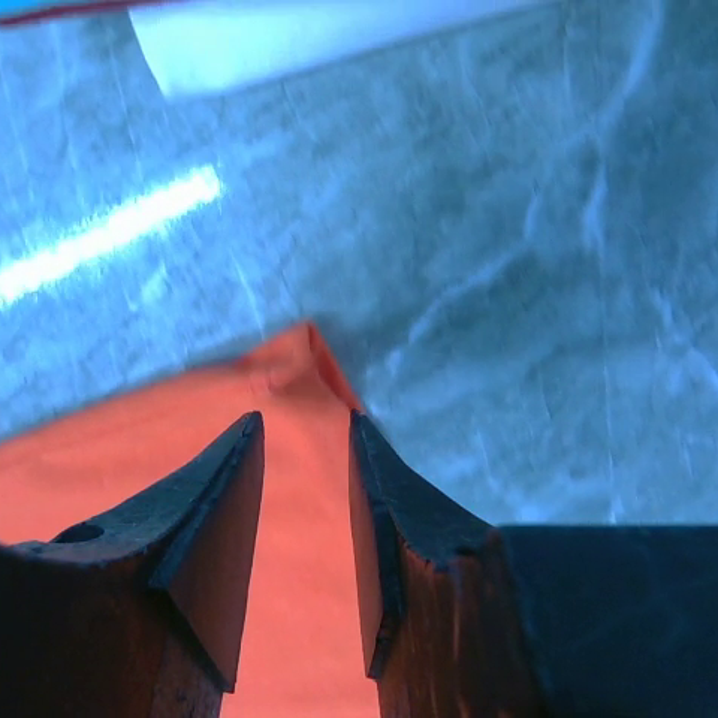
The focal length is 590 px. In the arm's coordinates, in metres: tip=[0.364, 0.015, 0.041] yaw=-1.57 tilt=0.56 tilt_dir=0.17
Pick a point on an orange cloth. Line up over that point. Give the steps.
Orange cloth: pixel (59, 474)
Where the gripper would land: (318, 386)
Gap right in the picture: about -0.088 m
Gap up in the picture: about -0.035 m
Picture right, in the arm's axes = (cos(yaw), sin(yaw)) = (cos(-1.57), sin(-1.57)) = (0.001, -1.000)
Picture up, in the arm's axes = (-sin(yaw), cos(yaw)) = (1.000, 0.001)
Move = gap right * picture right + gap up * picture up = -0.088 * (0.001, -1.000) + (-0.035) * (1.000, 0.001) = (-0.035, 0.088) m
New position = tip + move = (0.364, 0.015) + (-0.035, 0.088) = (0.329, 0.103) m
Length of the move = sqrt((-0.035)^2 + 0.088^2) = 0.095 m
Lined up already (within 0.02 m)? 0.095 >= 0.02, so no
